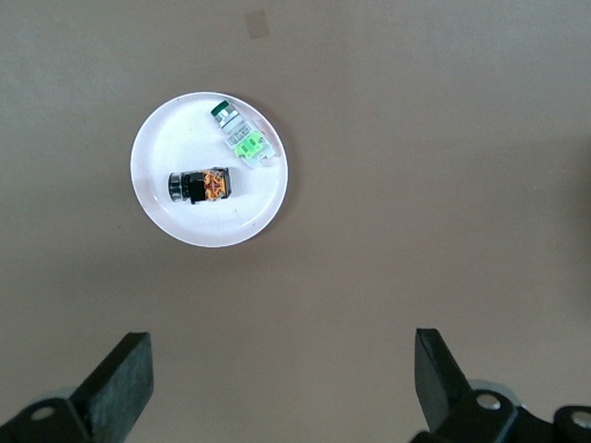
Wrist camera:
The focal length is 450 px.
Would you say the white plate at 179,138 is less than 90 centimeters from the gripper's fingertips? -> Yes
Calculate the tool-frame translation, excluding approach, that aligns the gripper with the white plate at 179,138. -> Left 15.3 centimeters / up 6.9 centimeters
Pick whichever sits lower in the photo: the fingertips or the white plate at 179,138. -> The fingertips
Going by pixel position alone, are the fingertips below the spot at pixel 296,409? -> No
